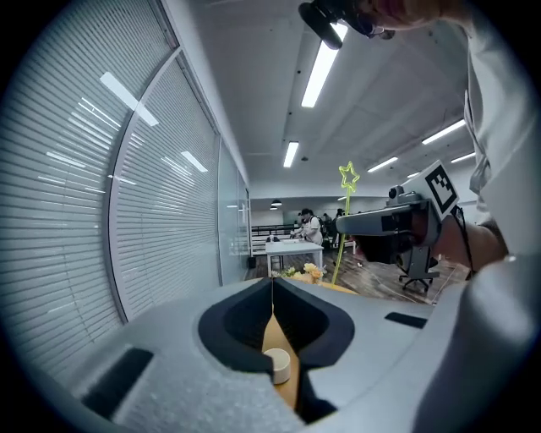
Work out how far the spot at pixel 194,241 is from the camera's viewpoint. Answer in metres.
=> 0.88 m
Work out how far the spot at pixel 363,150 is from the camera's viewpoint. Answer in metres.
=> 3.68 m
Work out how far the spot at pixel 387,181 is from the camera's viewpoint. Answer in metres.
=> 4.64 m
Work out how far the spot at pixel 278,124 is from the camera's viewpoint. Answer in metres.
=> 2.72 m
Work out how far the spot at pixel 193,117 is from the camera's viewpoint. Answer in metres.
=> 0.78 m
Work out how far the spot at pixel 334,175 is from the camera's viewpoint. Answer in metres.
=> 4.70 m
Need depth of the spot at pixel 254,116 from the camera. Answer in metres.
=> 2.40 m
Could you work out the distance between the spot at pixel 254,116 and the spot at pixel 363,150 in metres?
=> 3.91 m
